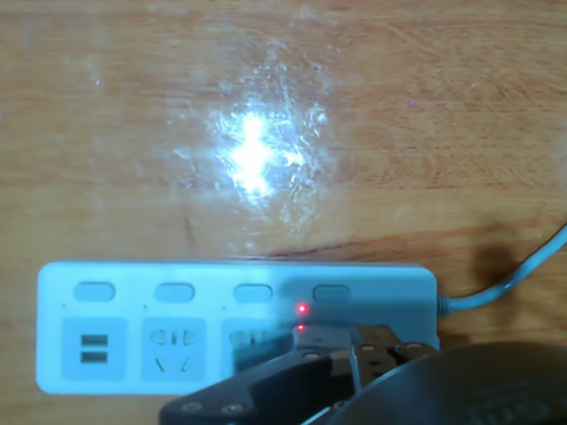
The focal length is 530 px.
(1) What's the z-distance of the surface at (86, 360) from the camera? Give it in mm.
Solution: About 284 mm.
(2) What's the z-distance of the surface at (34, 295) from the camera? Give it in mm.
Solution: About 314 mm.
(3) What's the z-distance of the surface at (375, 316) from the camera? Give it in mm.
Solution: About 290 mm.
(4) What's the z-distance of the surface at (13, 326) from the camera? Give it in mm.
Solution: About 314 mm.
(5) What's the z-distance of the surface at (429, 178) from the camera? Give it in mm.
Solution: About 324 mm.
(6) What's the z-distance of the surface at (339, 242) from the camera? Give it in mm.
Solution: About 321 mm.
